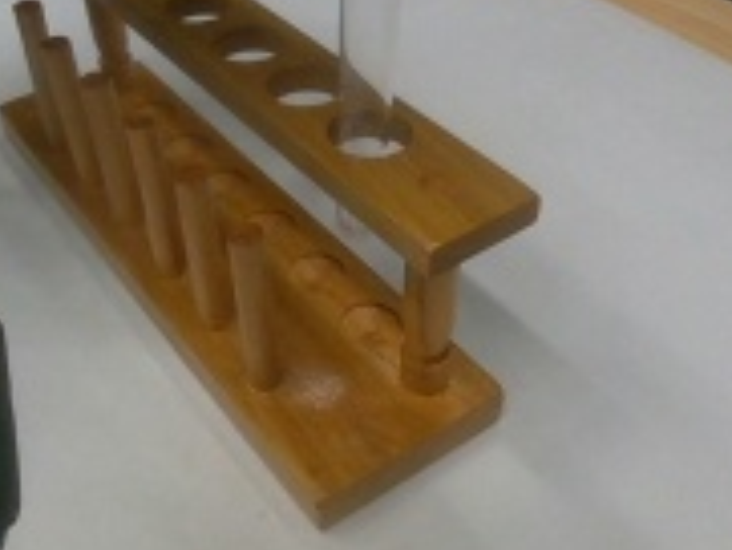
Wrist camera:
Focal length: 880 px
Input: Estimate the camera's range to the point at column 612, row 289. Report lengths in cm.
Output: 31.5
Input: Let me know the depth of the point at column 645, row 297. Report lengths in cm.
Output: 31.1
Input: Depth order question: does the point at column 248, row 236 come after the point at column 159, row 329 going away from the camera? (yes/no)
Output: no
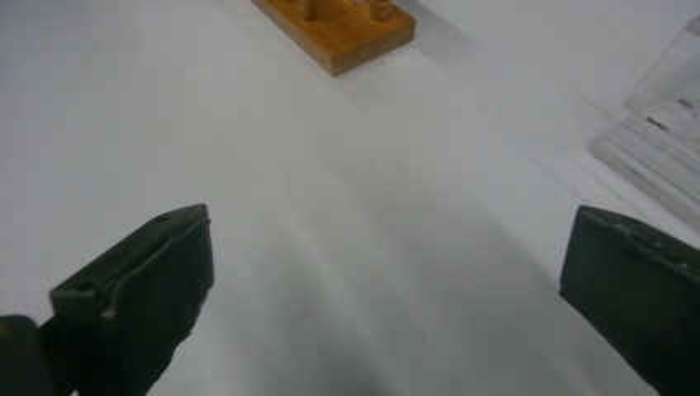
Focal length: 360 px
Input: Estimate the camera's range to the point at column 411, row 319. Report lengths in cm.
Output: 14.3
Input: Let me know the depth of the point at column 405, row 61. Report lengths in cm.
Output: 23.3
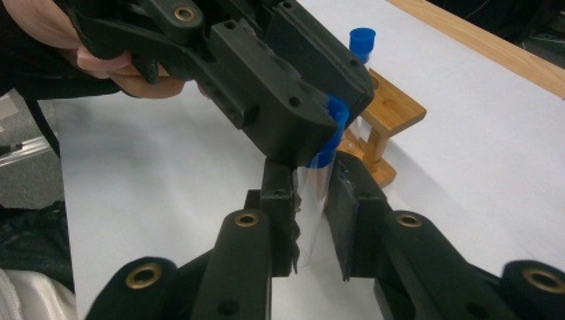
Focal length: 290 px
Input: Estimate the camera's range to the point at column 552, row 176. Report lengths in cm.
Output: 26.0
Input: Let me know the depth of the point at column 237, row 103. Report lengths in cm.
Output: 8.2
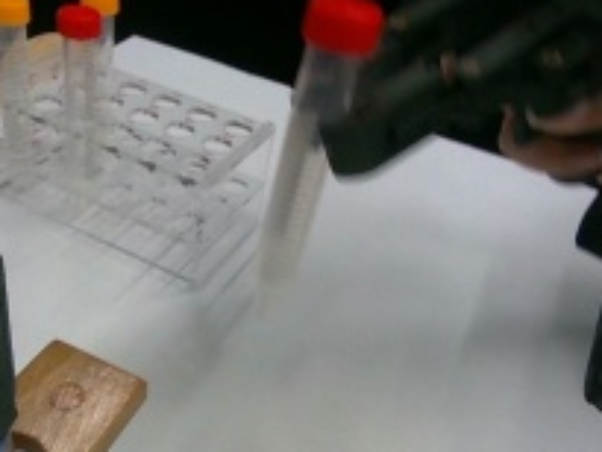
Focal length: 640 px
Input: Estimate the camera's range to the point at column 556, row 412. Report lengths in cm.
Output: 33.4
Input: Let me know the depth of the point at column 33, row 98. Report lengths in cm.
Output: 35.2
